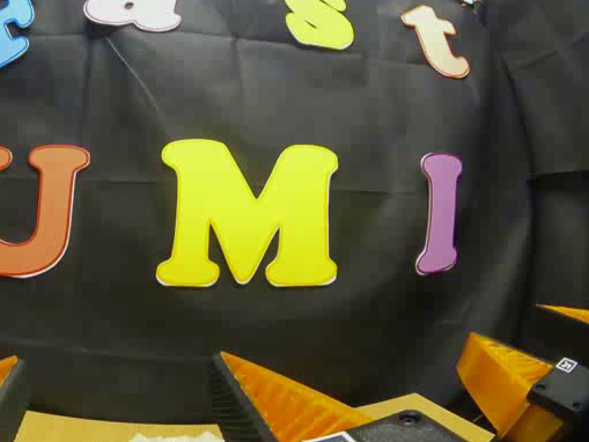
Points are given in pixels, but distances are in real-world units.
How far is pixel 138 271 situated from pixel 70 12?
0.662 meters

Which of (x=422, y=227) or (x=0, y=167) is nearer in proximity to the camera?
(x=0, y=167)

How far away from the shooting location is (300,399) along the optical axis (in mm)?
114

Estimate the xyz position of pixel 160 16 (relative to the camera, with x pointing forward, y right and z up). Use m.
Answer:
(0.662, -0.246, 0.512)

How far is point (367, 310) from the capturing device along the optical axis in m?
0.736

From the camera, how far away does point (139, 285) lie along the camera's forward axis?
1.926 feet

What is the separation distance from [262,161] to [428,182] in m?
0.393

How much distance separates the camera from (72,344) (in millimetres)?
541

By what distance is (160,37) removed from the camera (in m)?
0.652

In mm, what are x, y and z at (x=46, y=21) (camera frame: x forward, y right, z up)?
(560, -483, 510)

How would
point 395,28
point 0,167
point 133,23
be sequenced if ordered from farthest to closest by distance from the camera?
point 395,28, point 133,23, point 0,167

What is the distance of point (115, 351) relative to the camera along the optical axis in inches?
22.27

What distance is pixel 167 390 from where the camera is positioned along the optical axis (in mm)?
597

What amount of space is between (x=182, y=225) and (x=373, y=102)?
52.0 centimetres

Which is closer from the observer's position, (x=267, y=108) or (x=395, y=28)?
(x=267, y=108)

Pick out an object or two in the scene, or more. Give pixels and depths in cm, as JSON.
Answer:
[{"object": "tabletop", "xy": [82, 436], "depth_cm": 46.7}]

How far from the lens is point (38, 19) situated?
55.1cm

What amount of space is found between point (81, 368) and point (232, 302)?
31.0cm
